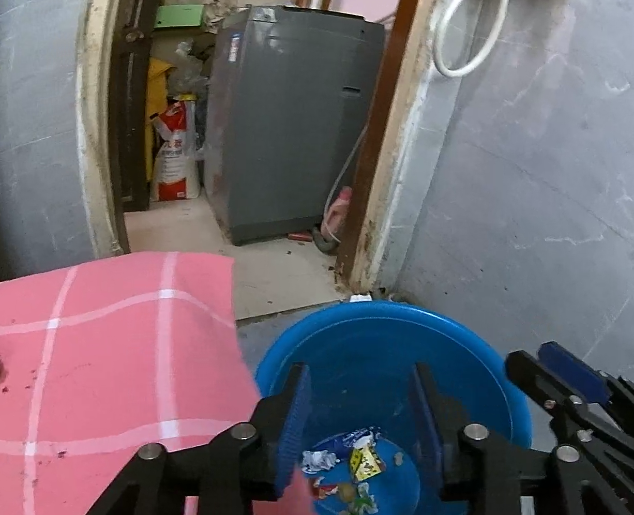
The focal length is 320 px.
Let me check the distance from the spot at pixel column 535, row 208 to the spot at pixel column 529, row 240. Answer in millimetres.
approx. 71 mm

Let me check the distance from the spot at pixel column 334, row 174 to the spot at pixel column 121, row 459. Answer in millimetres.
approx. 1140 mm

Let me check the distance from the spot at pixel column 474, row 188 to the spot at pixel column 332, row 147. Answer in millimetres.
approx. 567 mm

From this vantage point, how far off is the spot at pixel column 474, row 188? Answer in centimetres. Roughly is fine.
approx. 69 cm

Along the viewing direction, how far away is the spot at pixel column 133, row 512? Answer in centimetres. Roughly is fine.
approx. 4 cm

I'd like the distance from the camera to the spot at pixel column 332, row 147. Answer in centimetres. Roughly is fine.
approx. 110 cm

